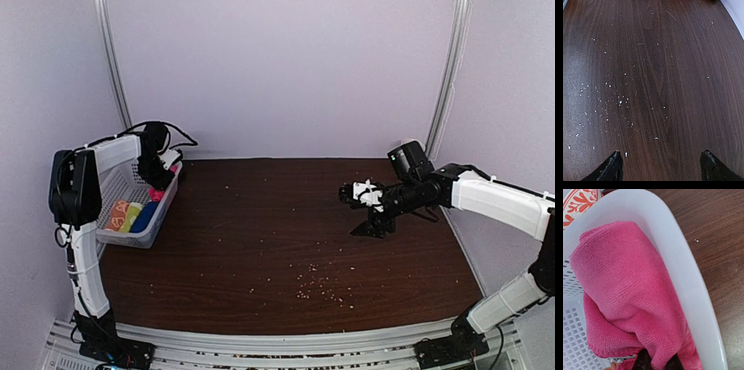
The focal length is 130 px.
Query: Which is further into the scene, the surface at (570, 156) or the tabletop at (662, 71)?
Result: tabletop at (662, 71)
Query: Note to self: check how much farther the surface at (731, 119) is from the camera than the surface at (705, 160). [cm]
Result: 22
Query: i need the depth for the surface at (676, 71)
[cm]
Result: 30
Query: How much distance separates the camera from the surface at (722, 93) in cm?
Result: 32
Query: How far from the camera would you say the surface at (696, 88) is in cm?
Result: 30
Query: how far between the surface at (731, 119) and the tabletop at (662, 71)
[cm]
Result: 23
